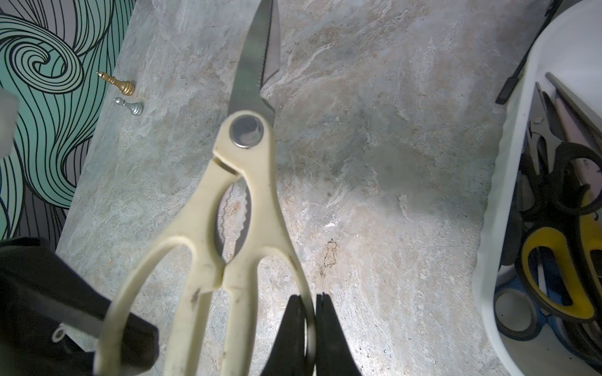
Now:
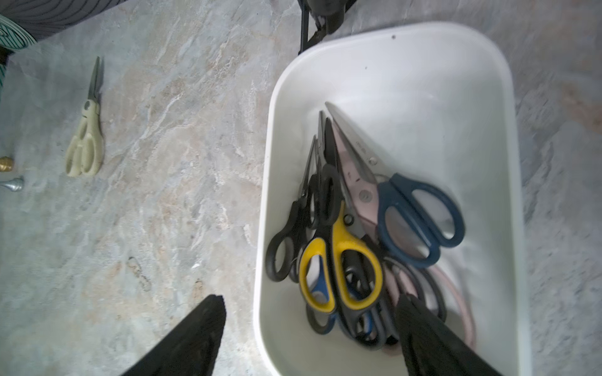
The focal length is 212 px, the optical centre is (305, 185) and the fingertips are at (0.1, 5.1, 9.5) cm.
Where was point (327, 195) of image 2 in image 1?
[561, 181]
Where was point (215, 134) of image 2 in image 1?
[372, 91]
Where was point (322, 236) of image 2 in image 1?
[555, 227]
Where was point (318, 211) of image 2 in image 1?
[545, 194]
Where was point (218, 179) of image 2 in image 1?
[370, 140]
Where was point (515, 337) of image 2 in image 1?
out of view
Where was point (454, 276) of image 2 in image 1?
out of view
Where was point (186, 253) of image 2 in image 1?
[319, 210]
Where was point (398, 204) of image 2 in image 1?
out of view
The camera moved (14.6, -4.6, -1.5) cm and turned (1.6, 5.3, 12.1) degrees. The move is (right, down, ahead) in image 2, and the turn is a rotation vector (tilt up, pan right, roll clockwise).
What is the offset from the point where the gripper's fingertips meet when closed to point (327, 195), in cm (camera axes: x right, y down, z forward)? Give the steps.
Same point in image 1: (561, 181)
Lens distortion: small
Without the rotation = (561, 181) rotated by (-1.6, -5.3, -12.1) degrees = (512, 141)
Disparity in x = 512 − 327 = 185 px
Pixels from centre = 512 − 305 = 207 px
Depth = (focal length × move right − pixels from centre × move ahead) ÷ disparity = (212 × 14.6 − 207 × (-1.5)) ÷ 185 = (3095.2 − (-310.5)) ÷ 185 = 3405.7 ÷ 185 = 18.4 cm
Right of the camera = (x − centre x) × depth ÷ focal length = (327 − 305) × 18.4 ÷ 212 = 1.9 cm
Down from the camera = (y − centre y) × depth ÷ focal length = (195 − 185) × 18.4 ÷ 212 = 0.9 cm
Offset = (right, down, depth) − fingertips = (1.9, 0.9, 18.4) − (0.1, 5.1, 9.5) = (1.8, -4.2, 8.9) cm
Would closing now pinch that exact spot? no
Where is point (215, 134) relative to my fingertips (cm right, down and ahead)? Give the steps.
Same point in image 1: (372, 91)
Lens distortion: small
Without the rotation = (372, 91) rotated by (-1.6, -5.3, -12.1) degrees = (331, 90)
Disparity in x = 331 − 215 = 116 px
Pixels from centre = 331 − 305 = 26 px
Depth = (focal length × move right − pixels from centre × move ahead) ÷ disparity = (212 × 14.6 − 26 × (-1.5)) ÷ 116 = (3095.2 − (-39)) ÷ 116 = 3134.2 ÷ 116 = 27.0 cm
Right of the camera ≈ -11.6 cm
Down from the camera ≈ -6.1 cm
Offset = (right, down, depth) − fingertips = (-11.6, -6.1, 27.0) − (0.1, 5.1, 9.5) = (-11.7, -11.2, 17.5) cm
Would closing now pinch that exact spot? no
